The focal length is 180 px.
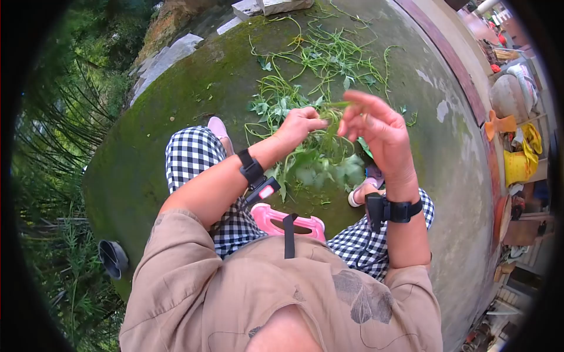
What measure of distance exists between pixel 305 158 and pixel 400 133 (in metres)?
0.302

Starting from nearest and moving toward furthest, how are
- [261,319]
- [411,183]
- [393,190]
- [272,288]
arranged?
[261,319] → [272,288] → [411,183] → [393,190]

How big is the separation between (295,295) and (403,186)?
229 mm

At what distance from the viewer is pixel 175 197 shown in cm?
25.8

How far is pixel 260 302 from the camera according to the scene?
17.5 centimetres

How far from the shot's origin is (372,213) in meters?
0.296

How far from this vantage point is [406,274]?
0.233 meters

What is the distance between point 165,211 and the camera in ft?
0.767

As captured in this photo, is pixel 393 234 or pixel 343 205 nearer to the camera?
pixel 393 234

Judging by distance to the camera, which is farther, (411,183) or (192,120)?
(192,120)

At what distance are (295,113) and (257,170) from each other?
141 millimetres

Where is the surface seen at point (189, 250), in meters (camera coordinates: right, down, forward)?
(-0.129, 0.094, 0.196)

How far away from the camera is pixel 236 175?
0.300 m

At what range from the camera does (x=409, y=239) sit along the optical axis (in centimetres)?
25.4

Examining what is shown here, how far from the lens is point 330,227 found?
33.50 inches

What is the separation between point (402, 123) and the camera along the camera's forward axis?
8.75 inches

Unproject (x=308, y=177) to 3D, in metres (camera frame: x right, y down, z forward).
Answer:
(0.052, 0.000, 0.486)

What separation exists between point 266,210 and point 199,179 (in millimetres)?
500

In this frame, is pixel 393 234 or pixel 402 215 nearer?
pixel 402 215

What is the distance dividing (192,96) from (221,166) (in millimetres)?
789

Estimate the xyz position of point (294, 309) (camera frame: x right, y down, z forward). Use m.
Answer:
(0.008, 0.169, 0.187)

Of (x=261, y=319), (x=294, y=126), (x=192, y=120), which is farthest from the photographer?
(x=192, y=120)

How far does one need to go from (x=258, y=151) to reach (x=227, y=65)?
32.16 inches
